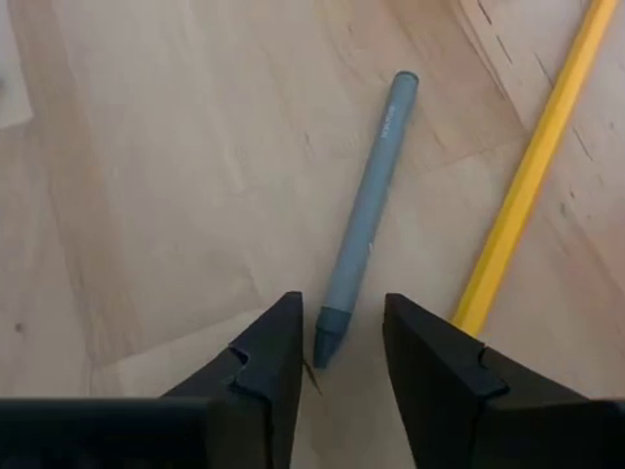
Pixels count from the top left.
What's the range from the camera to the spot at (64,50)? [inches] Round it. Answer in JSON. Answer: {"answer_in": 5}
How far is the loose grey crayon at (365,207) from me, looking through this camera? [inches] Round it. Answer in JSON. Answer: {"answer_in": 5}
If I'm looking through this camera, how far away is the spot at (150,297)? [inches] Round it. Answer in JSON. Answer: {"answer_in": 4}
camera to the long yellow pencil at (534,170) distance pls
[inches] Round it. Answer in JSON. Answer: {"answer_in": 5}
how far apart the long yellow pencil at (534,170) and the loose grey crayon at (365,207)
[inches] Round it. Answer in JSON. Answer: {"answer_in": 2}
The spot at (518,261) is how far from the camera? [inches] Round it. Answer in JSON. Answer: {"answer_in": 5}
